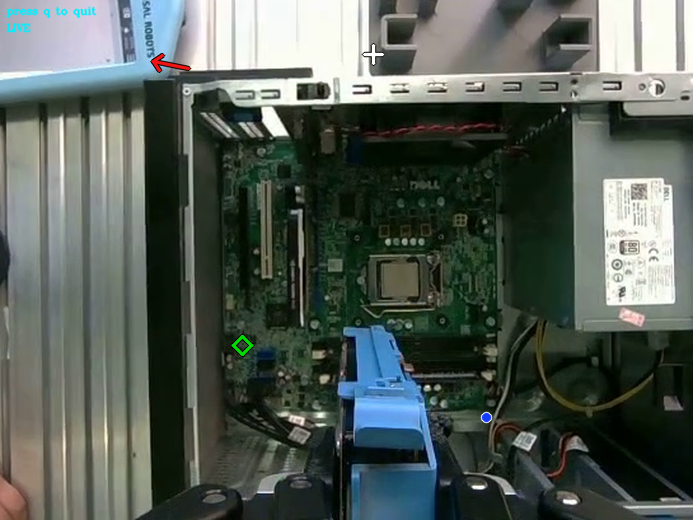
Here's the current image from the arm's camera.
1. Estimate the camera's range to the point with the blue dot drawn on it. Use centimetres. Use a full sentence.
Measured from the camera, the point with the blue dot drawn on it is 45cm away.
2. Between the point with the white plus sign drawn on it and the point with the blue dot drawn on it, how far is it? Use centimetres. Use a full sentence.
The vector from the point with the blue dot drawn on it to the point with the white plus sign drawn on it has a length of 35cm.
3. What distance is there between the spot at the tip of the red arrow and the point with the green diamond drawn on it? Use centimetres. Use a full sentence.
A straight line from the spot at the tip of the red arrow to the point with the green diamond drawn on it would be 26cm long.
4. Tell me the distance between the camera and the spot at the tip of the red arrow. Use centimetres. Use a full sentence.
The spot at the tip of the red arrow sits 42cm from the camera.
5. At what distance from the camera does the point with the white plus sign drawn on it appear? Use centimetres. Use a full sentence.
Measured from the camera, the point with the white plus sign drawn on it is 46cm away.
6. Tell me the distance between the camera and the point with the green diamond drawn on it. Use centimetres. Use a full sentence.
The camera sees the point with the green diamond drawn on it at a depth of 45cm.
